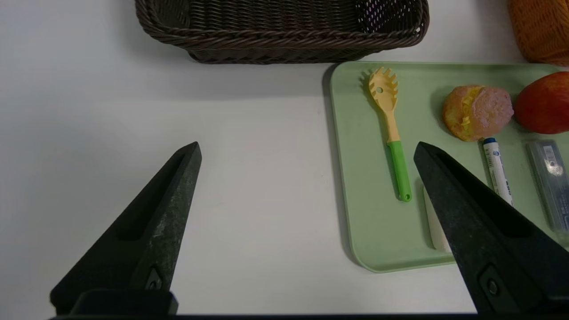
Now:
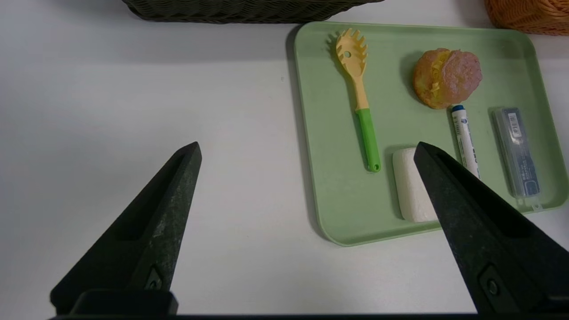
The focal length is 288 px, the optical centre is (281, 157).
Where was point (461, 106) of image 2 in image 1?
[493, 139]
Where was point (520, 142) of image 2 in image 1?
[557, 175]
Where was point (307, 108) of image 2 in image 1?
[341, 140]
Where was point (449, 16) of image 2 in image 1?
[480, 53]
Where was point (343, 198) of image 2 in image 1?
[375, 225]
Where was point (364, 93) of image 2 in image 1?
[395, 127]
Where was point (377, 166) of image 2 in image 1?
[408, 196]
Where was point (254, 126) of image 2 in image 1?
[293, 156]
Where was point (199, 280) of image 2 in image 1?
[239, 297]
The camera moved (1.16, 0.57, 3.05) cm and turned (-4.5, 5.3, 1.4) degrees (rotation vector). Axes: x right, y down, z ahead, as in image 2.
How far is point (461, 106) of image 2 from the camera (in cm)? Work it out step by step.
In image 1: (493, 139)
Lens distortion: small
Corrected for the turn = (493, 139) rotated by (4.5, -5.3, -1.4) degrees = (455, 113)
Shift in y = 113 - 106 = 7 px, too small to triangulate
Depth by eye: about 37.7 cm
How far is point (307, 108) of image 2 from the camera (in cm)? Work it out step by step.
In image 1: (341, 140)
Lens distortion: small
Corrected for the turn = (341, 140) rotated by (4.5, -5.3, -1.4) degrees = (313, 116)
Shift in y = 116 - 108 = 8 px, too small to triangulate
Depth by eye: about 34.1 cm
